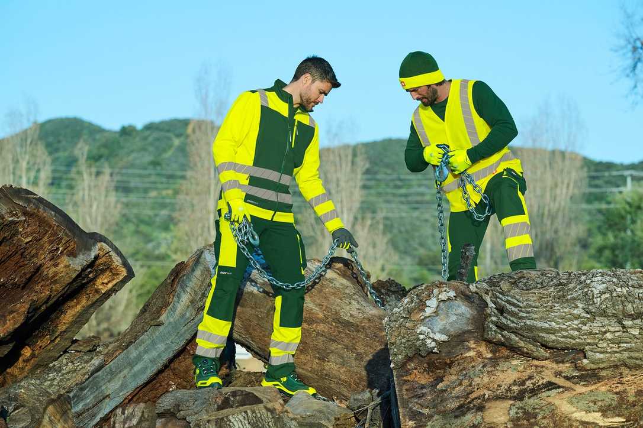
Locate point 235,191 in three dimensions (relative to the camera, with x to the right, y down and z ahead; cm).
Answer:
(-57, -15, 538)

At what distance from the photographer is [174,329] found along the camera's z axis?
18.7ft

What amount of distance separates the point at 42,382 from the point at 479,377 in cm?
324

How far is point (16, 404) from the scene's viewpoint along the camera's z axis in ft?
18.2

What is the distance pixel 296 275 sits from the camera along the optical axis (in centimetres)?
560

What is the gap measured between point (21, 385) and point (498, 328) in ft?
11.2

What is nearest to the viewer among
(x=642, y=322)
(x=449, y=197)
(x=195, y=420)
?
(x=642, y=322)

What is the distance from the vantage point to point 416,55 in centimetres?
568

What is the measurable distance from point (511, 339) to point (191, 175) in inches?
1163

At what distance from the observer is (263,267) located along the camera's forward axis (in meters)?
5.81

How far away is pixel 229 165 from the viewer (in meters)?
5.46

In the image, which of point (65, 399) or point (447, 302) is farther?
point (65, 399)

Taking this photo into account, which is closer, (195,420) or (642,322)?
(642,322)

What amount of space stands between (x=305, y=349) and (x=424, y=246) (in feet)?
224

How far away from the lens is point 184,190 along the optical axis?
3362 centimetres

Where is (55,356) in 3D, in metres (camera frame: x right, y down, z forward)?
(-1.92, 1.03, 5.88)

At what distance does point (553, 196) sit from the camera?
3794cm

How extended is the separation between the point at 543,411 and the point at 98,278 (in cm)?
334

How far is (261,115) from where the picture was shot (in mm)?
5559

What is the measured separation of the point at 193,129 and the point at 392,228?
4356cm

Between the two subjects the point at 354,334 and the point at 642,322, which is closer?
the point at 642,322

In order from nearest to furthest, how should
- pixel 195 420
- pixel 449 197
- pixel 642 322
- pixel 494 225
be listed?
pixel 642 322, pixel 195 420, pixel 449 197, pixel 494 225

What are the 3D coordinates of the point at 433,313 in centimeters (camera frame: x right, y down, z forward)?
(57, 50, 412)
